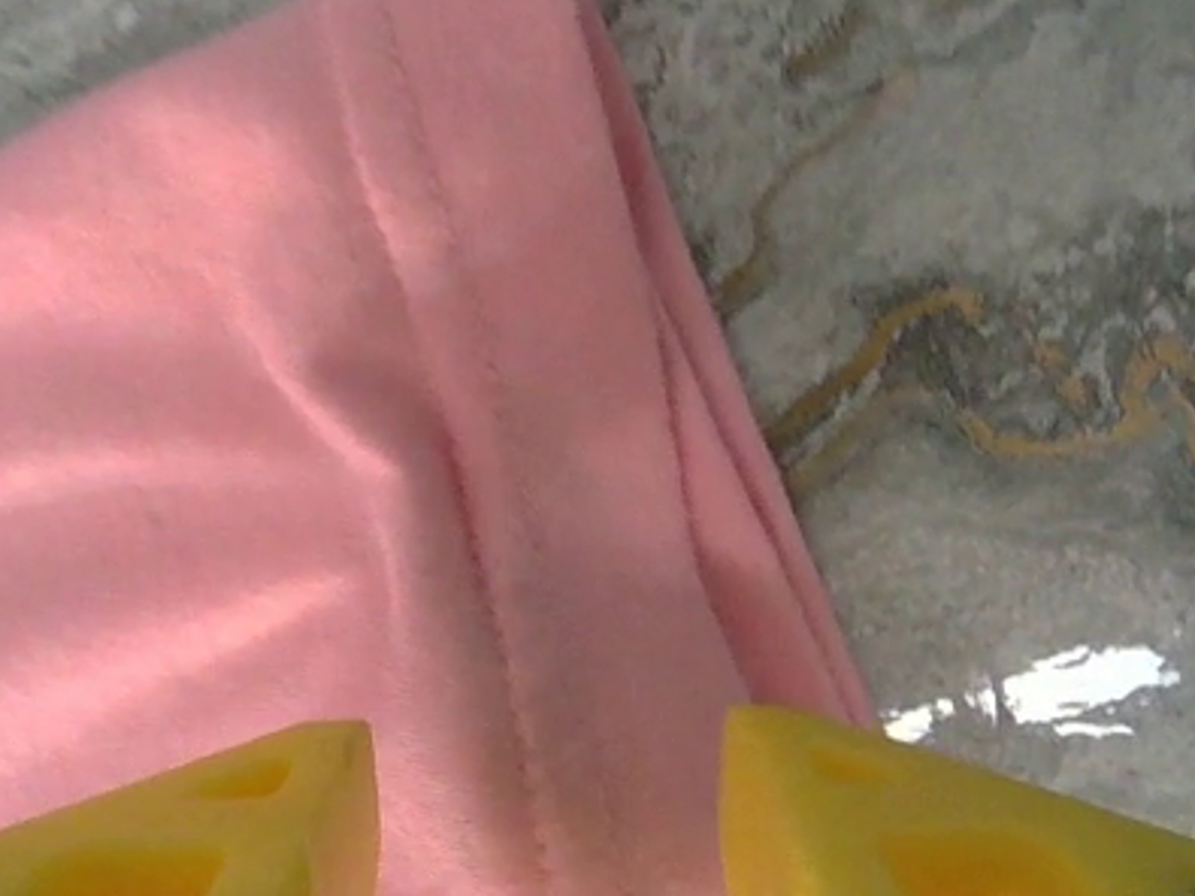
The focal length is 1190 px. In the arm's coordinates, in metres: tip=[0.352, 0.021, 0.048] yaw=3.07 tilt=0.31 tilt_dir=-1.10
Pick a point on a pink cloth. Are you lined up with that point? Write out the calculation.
Pink cloth: at (294, 388)
Where the gripper would land: (594, 615)
Gap right in the picture ≈ -0.030 m
Gap up in the picture ≈ 0.025 m
Picture right, in the arm's axes = (cos(yaw), sin(yaw)) = (cos(3.07), sin(3.07)) = (-0.997, 0.072)
Picture up, in the arm's axes = (-sin(yaw), cos(yaw)) = (-0.072, -0.997)
Move = gap right · picture right + gap up · picture up = -0.030 · (-0.997, 0.072) + 0.025 · (-0.072, -0.997) = (0.028, -0.027) m
Goal = tip + move = (0.352, 0.021) + (0.028, -0.027) = (0.380, -0.006) m
Distance to move = √(0.028² + (-0.027)²) = 0.039 m
Lined up (within 0.02 m)? 0.039 ≥ 0.02, so no
